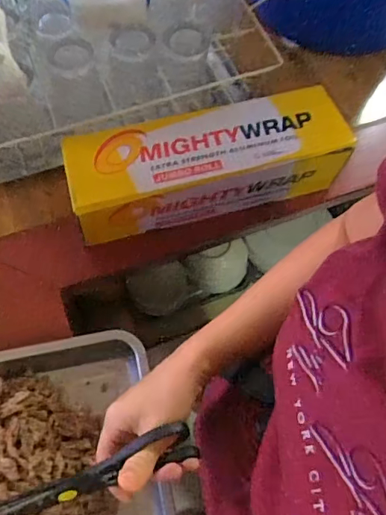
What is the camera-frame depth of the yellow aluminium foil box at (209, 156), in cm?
65.1
